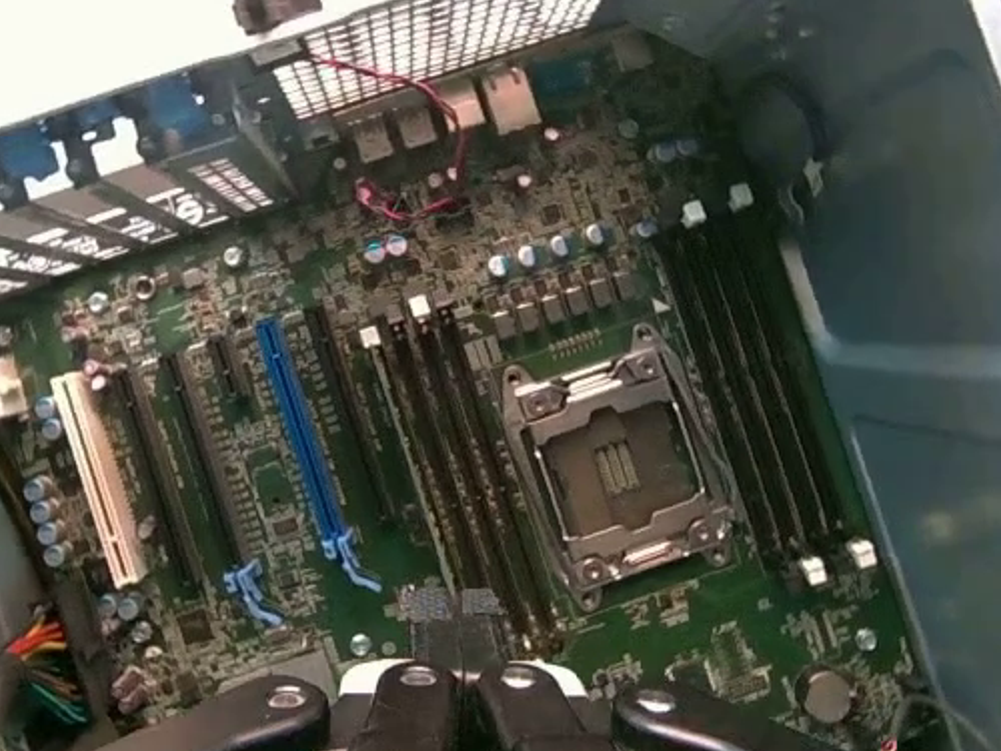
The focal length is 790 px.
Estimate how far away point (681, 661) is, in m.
0.319
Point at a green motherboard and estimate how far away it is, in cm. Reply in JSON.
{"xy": [397, 335], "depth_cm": 31.5}
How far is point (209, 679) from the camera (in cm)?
31.8
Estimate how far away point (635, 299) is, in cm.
32.4
